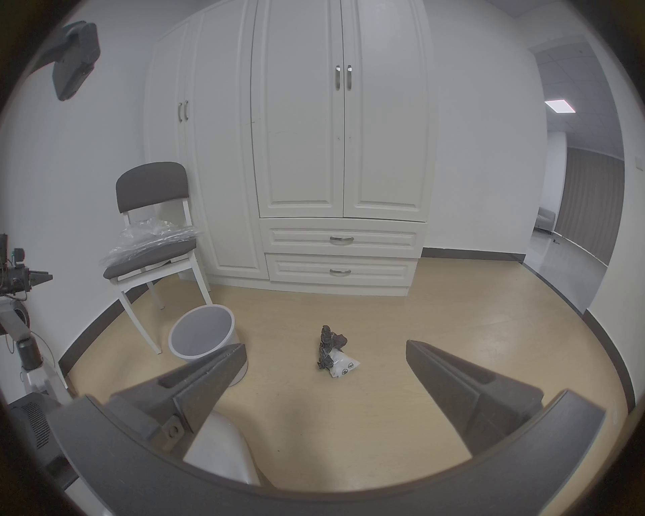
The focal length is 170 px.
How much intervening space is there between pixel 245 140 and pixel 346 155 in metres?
0.45

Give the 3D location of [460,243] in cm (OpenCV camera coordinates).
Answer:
(122.0, -13.3, 128.7)

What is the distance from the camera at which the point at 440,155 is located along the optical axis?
3.322ft

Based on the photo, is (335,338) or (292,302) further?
(292,302)

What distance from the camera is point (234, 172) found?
27.94 inches

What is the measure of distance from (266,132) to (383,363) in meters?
1.05

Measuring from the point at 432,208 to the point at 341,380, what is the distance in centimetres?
132.2

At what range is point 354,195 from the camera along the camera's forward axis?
0.72 metres

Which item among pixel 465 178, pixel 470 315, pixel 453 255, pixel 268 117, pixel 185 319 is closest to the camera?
pixel 185 319

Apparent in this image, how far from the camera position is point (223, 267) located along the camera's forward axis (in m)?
0.97

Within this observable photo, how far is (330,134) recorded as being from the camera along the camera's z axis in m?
0.61

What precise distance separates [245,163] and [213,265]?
25.38 inches

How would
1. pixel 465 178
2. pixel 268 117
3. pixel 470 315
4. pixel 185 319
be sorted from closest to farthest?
1. pixel 185 319
2. pixel 268 117
3. pixel 470 315
4. pixel 465 178

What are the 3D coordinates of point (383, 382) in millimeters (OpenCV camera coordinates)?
(217, 440, 520)

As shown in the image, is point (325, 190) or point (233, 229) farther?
point (233, 229)

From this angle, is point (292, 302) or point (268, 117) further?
point (292, 302)

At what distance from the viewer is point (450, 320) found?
751 mm

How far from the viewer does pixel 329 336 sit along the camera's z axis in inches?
21.77

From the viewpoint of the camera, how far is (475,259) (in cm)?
133.5

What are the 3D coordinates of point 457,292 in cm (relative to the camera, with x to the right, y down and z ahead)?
(87.4, 21.9, 94.5)

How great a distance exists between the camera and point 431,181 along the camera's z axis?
0.65 meters

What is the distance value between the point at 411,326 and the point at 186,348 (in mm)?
938

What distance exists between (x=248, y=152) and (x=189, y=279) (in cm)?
99.9
